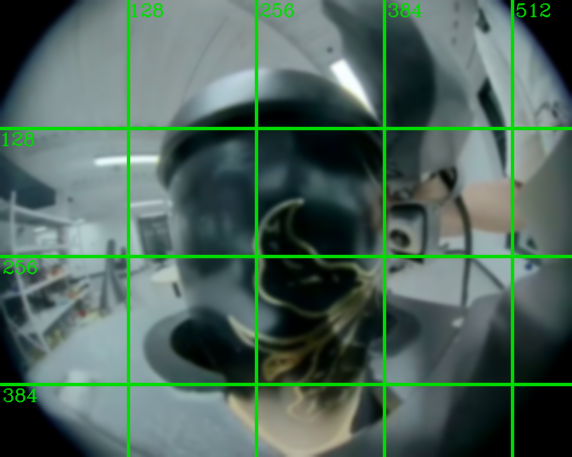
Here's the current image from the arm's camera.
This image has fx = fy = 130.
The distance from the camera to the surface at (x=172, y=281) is 45.2in.
